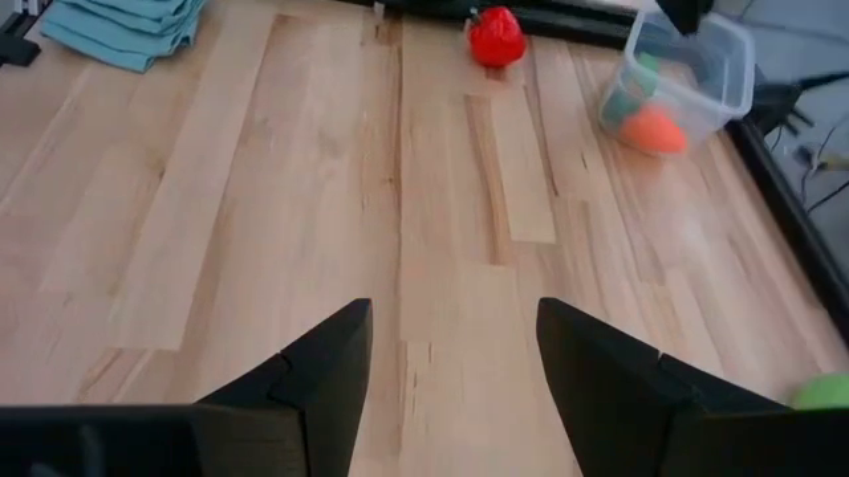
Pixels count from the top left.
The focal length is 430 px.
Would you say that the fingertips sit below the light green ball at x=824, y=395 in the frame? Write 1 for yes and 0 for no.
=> 0
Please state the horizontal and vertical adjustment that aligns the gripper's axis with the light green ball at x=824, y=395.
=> 27.7 centimeters to the right, 15.4 centimeters down
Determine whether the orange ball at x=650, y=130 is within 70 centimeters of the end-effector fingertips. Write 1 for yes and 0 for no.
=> 1
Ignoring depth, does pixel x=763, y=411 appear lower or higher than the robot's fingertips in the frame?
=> lower
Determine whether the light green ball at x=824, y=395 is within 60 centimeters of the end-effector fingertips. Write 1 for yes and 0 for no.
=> 1
